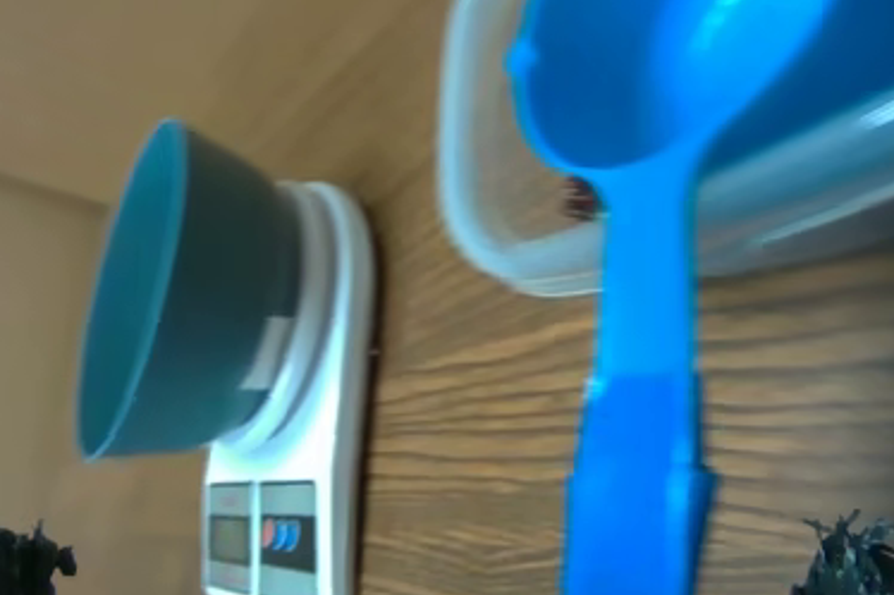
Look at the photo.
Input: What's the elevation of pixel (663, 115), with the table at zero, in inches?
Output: 1.6
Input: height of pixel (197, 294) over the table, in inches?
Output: 3.5
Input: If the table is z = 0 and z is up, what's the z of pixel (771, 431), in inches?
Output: 0.0
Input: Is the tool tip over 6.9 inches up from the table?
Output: No.
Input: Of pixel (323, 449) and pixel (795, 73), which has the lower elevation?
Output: pixel (323, 449)
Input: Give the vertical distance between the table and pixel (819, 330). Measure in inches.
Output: 0.0
